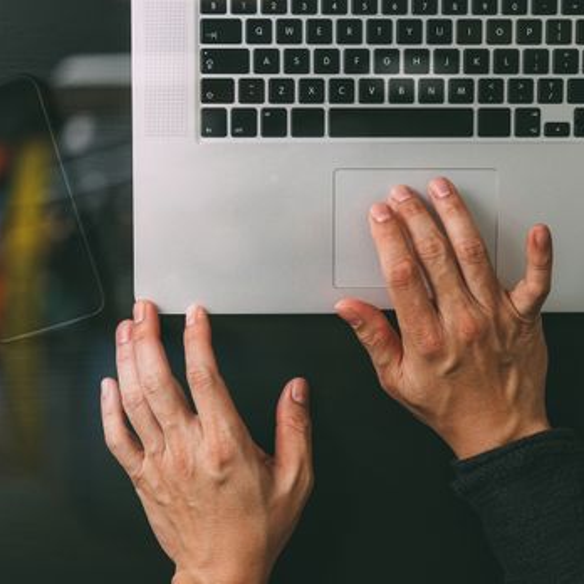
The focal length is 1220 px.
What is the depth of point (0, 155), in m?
0.80
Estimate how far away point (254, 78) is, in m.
0.78
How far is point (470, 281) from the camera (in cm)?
78.6
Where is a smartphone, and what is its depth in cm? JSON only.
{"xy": [9, 213], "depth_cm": 80.5}
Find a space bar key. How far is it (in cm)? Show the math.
Pixel: (401, 123)
Edges: (329, 123), (474, 123)
Size in the image = 474 − 329 = 145 px
Real size ≈ 9.3 cm
Depth = focal length × real size ÷ size in the image = 1220 × 9.3 ÷ 145 = 78.2 cm
